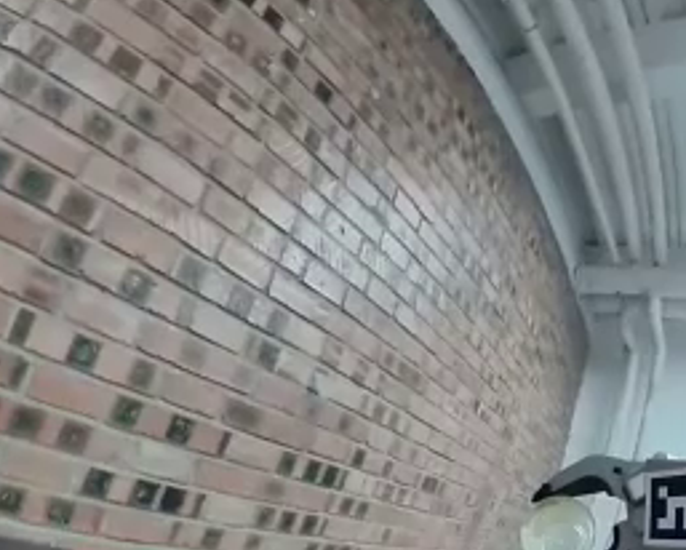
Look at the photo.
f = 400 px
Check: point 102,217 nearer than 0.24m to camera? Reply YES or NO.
NO
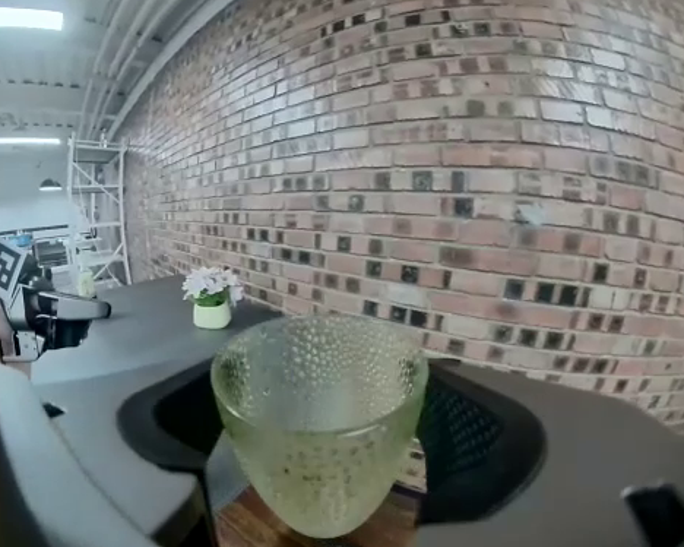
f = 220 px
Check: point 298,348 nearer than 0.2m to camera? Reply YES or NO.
YES
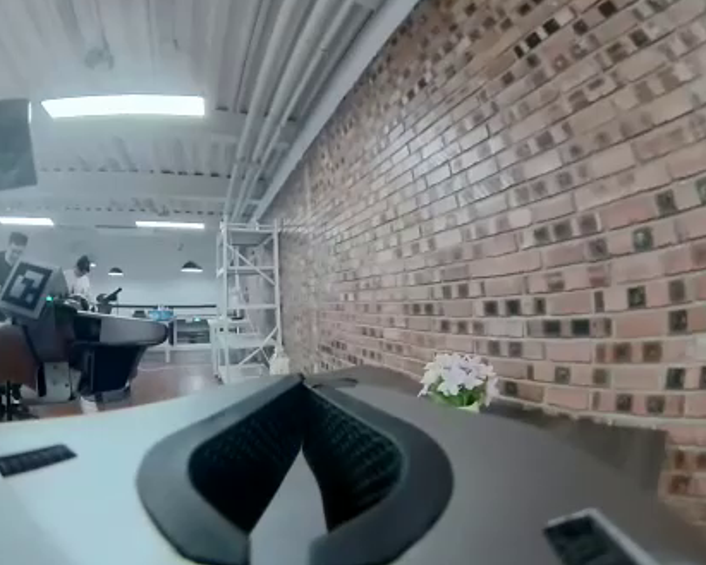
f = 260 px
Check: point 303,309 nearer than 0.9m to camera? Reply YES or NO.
NO
